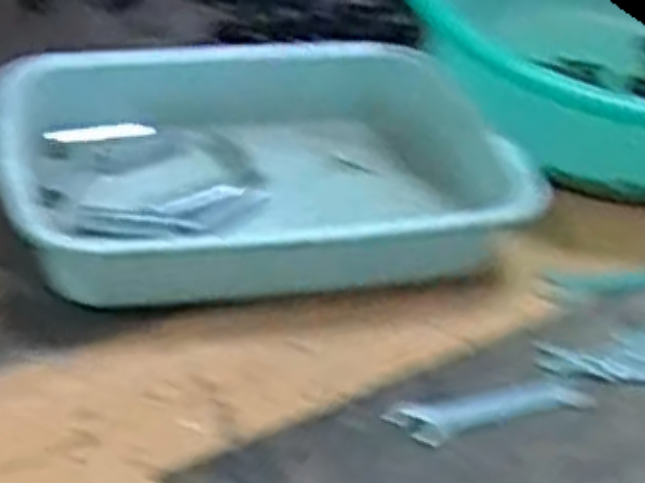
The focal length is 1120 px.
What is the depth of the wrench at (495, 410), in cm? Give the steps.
Edge pixels: (399, 427), (593, 398)
Actual size across the line of sight ≈ 10.6 cm
Size in pixels = √((593 - 399)² + (427 - 398)²) = 196 px
Distance from the camera = focal length · actual size / size in pixels = 1120 · 10.6 / 196 = 60.6 cm
